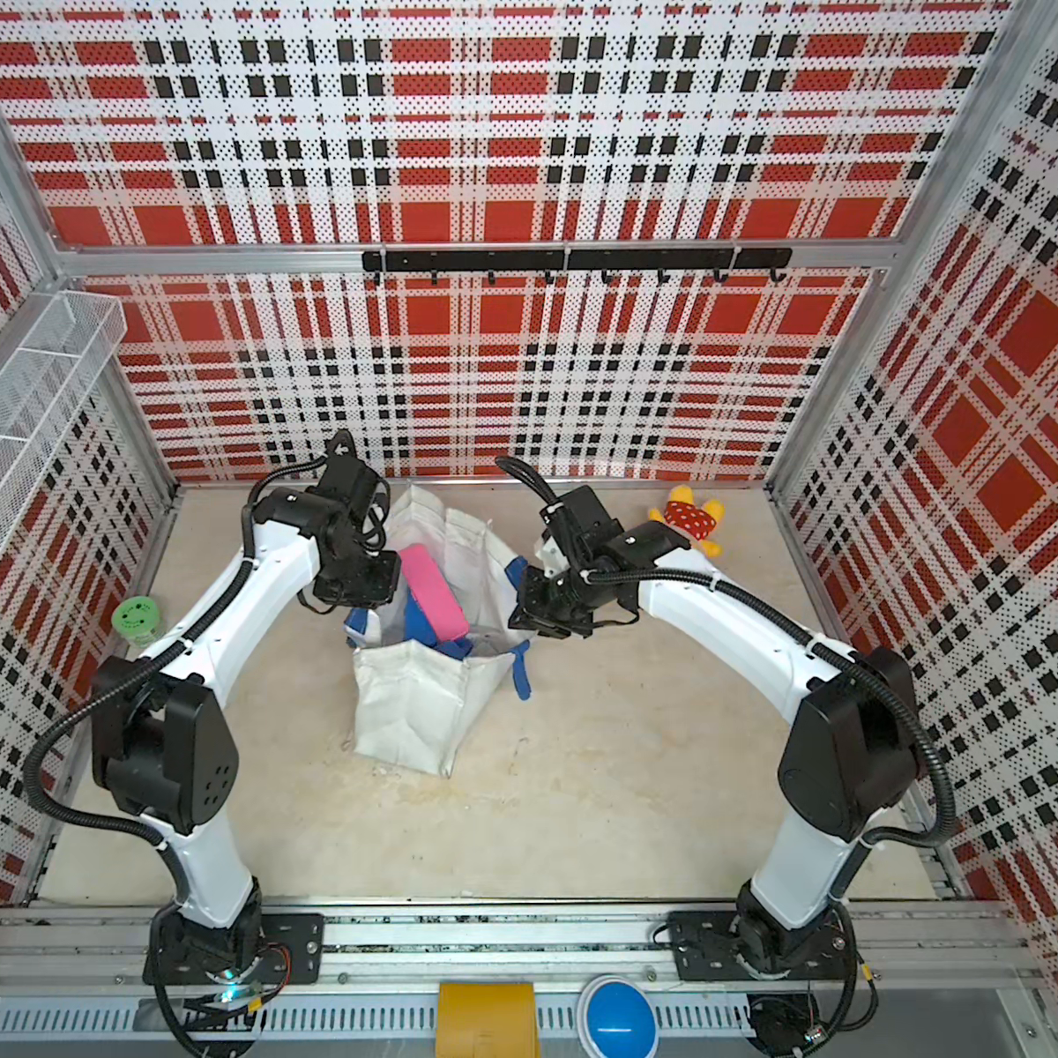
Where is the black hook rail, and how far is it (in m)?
(592, 264), 0.926 m
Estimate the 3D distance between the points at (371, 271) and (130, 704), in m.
0.658
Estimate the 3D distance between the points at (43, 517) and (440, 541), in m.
0.560
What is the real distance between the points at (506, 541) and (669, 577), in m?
0.311
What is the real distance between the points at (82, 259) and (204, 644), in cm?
70.6
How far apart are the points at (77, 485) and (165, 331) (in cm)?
27.6
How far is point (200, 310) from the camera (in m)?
0.993
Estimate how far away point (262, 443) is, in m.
1.216
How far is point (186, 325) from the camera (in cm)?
101.4
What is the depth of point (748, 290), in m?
0.979
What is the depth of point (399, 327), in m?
1.030
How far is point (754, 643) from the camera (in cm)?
51.8
